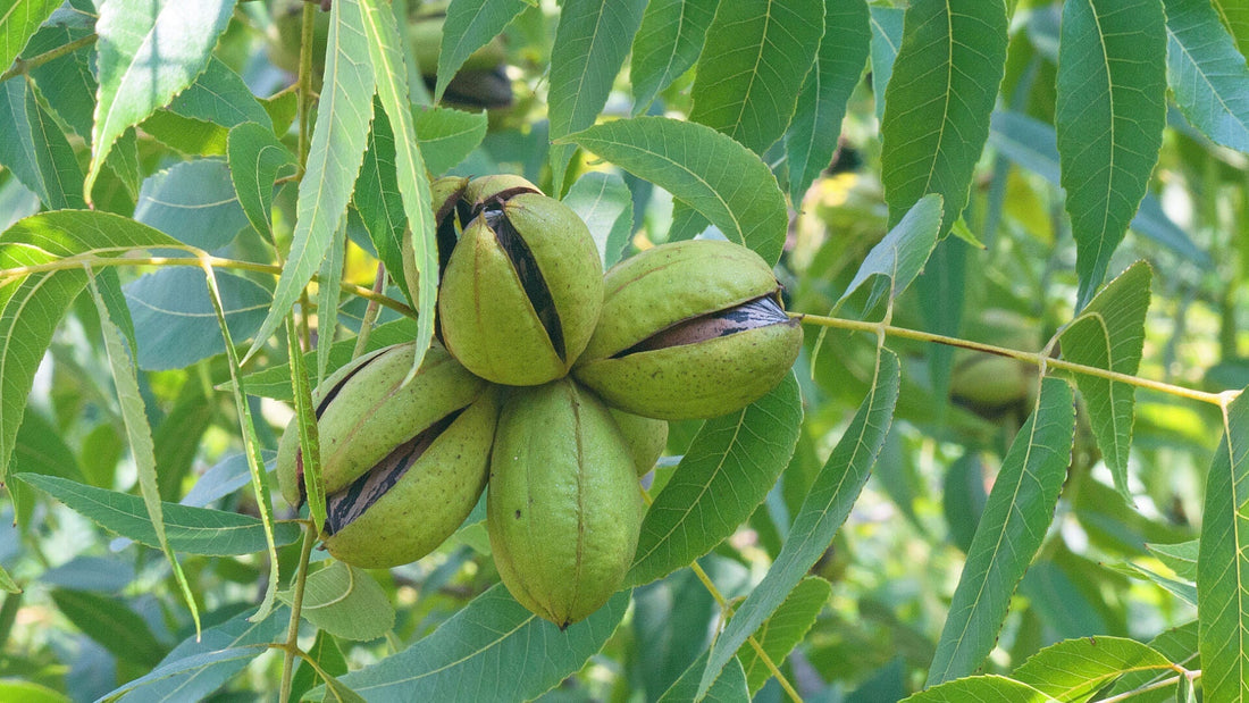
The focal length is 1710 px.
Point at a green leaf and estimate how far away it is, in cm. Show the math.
Position in the image: (819, 513)
Edge pixels: (706, 688), (898, 366)
Span in pixels = sqrt((898 - 706)^2 + (688 - 366)^2) = 375 px
Physical span ≈ 7.2 cm
Distance = focal length * physical span / span in pixels = 1710 * 7.2 / 375 = 32.8 cm
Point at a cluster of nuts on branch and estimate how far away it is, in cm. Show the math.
Position in the image: (537, 393)
Edge pixels: (327, 528), (754, 254)
Span in pixels = sqrt((754 - 327)^2 + (528 - 254)^2) = 507 px
Physical span ≈ 9.4 cm
Distance = focal length * physical span / span in pixels = 1710 * 9.4 / 507 = 31.7 cm
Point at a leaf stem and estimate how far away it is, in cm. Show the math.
Position in the image: (1015, 354)
Edge pixels: (790, 314), (1237, 392)
Span in pixels = sqrt((1237 - 790)^2 + (392 - 314)^2) = 454 px
Physical span ≈ 9.0 cm
Distance = focal length * physical span / span in pixels = 1710 * 9.0 / 454 = 33.9 cm
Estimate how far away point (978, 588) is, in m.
0.325
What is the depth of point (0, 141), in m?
0.362
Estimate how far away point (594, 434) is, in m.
0.319
